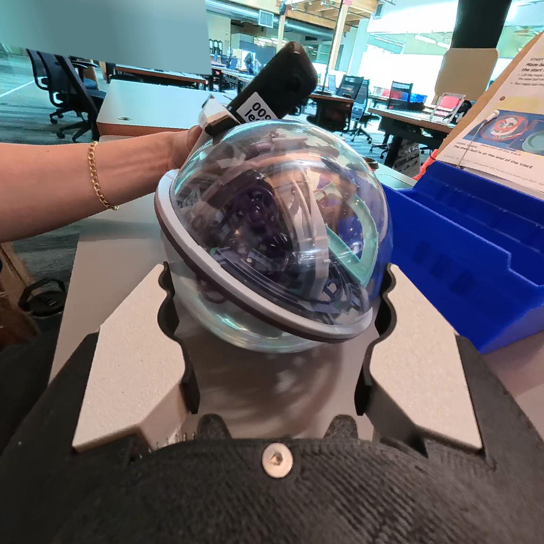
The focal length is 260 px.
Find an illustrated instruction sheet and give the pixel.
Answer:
[515,113]

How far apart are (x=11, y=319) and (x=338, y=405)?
3.236 feet

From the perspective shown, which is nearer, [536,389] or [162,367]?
[162,367]

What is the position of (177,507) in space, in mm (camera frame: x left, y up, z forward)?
(16, -40, 43)

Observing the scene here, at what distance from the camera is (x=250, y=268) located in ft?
0.369

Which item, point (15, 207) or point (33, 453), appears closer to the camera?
point (33, 453)

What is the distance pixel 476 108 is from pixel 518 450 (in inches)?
21.62

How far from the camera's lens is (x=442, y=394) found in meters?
0.064

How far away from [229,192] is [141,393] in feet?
0.304

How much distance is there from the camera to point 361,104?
4.755 metres

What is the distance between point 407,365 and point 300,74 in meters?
0.282

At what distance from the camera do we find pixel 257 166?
0.127 m

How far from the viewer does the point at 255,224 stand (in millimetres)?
120

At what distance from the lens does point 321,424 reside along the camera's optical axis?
0.167m

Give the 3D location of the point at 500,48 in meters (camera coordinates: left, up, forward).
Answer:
(-4.008, 3.916, 4.574)

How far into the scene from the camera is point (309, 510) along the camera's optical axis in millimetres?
42

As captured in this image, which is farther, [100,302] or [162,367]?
[100,302]

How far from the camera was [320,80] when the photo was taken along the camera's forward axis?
4.879 meters
